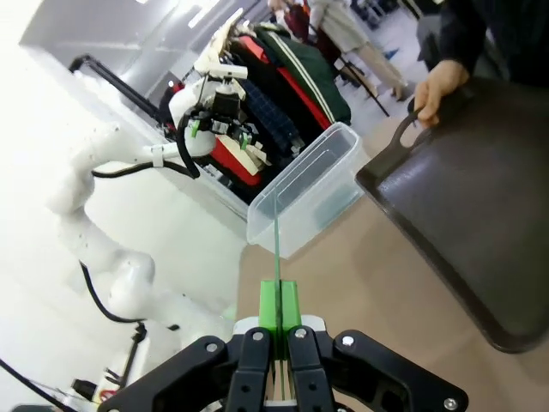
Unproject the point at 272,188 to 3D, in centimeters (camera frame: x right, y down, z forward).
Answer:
(-0.7, -6.4, 80.4)

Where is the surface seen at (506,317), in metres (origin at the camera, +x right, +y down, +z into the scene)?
(0.209, 0.094, 0.214)

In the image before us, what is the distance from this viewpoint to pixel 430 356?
0.307 meters

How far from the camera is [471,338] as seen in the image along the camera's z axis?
280 millimetres

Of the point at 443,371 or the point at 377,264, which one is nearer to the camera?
the point at 443,371

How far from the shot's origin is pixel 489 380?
23.0cm

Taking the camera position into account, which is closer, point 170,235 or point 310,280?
point 310,280

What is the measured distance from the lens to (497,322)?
218 millimetres

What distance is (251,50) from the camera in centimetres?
154.4

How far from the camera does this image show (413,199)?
0.413 m

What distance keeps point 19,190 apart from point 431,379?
7.172 feet

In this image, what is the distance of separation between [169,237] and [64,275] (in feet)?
2.407

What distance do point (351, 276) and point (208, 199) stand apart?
5.450ft

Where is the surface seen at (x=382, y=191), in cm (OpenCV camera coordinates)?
(17.0, -3.4, 47.4)

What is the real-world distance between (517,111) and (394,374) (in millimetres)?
439

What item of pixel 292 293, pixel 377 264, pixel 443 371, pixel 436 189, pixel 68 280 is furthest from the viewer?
pixel 68 280

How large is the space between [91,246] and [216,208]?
4.349ft

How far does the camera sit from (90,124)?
1.560m

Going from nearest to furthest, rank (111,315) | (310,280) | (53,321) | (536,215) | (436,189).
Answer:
(536,215)
(436,189)
(310,280)
(111,315)
(53,321)

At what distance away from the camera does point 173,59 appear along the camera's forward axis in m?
5.330

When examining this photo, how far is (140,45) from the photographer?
3402 mm

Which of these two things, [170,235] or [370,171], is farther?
[170,235]

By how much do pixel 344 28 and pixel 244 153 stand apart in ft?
5.786
